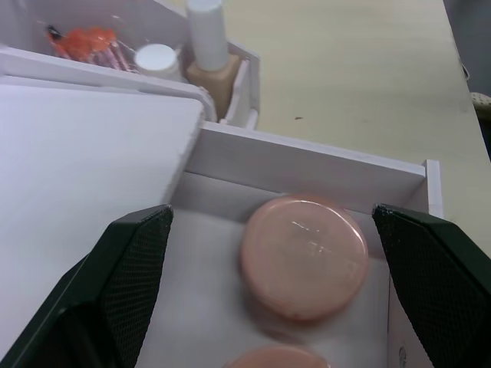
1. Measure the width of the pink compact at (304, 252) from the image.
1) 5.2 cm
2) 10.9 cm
1) 5.2 cm
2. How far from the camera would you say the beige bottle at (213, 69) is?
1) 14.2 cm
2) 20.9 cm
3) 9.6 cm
2) 20.9 cm
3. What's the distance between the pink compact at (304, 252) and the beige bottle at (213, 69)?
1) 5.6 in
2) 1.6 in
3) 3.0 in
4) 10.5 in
1) 5.6 in
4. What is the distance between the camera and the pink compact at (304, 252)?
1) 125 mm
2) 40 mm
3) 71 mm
1) 125 mm
